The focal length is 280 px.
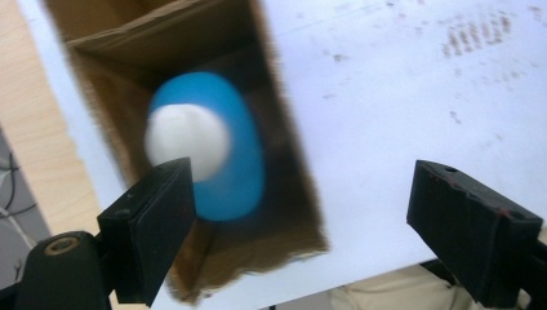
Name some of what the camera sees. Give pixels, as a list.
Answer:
- bottle (219, 149)

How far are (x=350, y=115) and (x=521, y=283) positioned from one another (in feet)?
0.84

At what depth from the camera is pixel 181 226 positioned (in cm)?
9.0

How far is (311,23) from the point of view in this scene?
0.960 feet

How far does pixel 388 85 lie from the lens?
0.30m

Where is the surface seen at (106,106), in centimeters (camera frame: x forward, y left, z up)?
(14.9, 8.9, 2.6)

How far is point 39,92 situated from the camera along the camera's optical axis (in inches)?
12.73

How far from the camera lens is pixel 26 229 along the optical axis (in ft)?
3.80

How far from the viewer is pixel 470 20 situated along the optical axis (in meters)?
0.29

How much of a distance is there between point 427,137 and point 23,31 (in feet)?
1.53

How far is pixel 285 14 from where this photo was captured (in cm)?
29.1

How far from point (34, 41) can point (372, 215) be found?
1.412 ft

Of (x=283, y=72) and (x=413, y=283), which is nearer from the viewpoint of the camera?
(x=283, y=72)

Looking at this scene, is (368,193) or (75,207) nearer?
(368,193)

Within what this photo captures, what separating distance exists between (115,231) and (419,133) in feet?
1.06

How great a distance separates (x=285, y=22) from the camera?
29.2 cm

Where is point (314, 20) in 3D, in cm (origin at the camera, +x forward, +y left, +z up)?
(29.2, -4.2, 14.2)

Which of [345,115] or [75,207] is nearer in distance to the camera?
[345,115]
